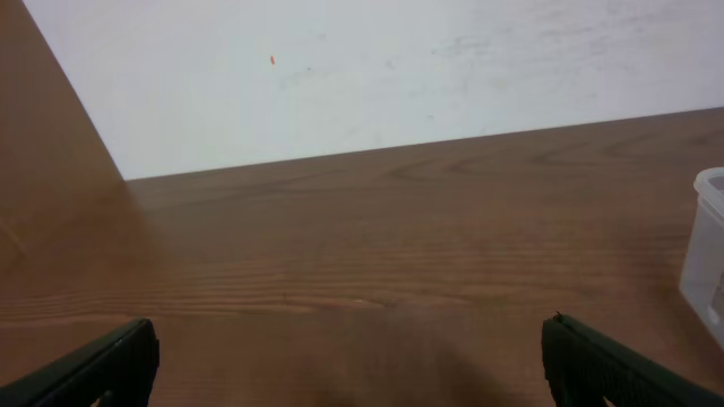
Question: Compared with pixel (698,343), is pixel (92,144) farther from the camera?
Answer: Yes.

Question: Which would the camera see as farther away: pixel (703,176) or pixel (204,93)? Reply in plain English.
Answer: Pixel (204,93) is further away.

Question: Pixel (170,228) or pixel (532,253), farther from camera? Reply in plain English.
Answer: Pixel (170,228) is further.

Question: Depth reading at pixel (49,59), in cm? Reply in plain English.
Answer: Around 56.6 cm.

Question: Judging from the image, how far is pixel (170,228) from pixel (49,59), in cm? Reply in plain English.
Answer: approx 34.5 cm

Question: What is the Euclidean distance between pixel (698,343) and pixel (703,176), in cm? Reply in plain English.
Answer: They're about 11.5 cm apart.

